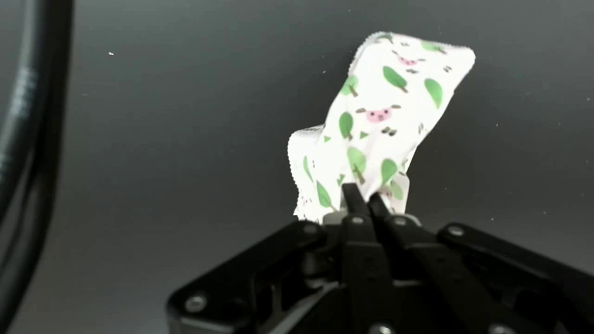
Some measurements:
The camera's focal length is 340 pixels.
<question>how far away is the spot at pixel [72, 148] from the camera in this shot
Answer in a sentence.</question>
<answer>The range from the camera to the spot at pixel [72, 148] is 36.2 centimetres.</answer>
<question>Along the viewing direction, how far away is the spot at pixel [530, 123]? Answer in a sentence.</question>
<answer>In camera coordinates, the spot at pixel [530, 123] has a depth of 29.8 centimetres.</answer>
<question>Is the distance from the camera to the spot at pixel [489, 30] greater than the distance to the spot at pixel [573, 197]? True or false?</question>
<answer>false</answer>
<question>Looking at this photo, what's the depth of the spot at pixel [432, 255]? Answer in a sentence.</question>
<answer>From the viewpoint of this photo, the spot at pixel [432, 255] is 10.0 centimetres away.</answer>
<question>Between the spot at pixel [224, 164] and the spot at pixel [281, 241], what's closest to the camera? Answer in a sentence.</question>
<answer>Between the spot at pixel [224, 164] and the spot at pixel [281, 241], the one that comes first in depth is the spot at pixel [281, 241].</answer>
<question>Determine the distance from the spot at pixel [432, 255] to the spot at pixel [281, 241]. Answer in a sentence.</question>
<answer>In the real scene, the spot at pixel [432, 255] and the spot at pixel [281, 241] are separated by 4.7 centimetres, point to point.</answer>
